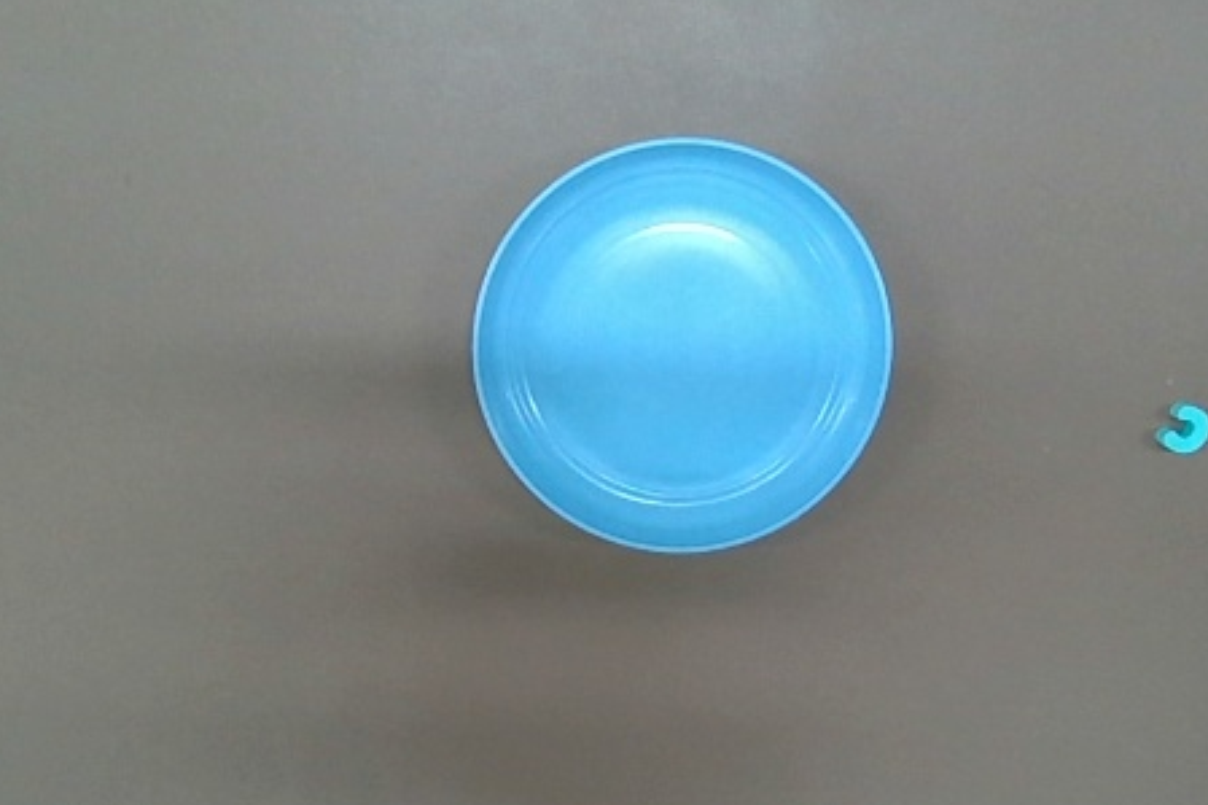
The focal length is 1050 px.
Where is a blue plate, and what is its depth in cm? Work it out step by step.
Position in the image: (682, 343)
Edge pixels: (472, 345), (891, 345)
Apparent size = 891 - 472 = 419 px
Real size ≈ 19.8 cm
Depth = focal length · real size / apparent size = 1050 · 19.8 / 419 = 49.6 cm
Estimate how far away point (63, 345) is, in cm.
50.9
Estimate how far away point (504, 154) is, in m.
0.49
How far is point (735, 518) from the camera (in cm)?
52.3
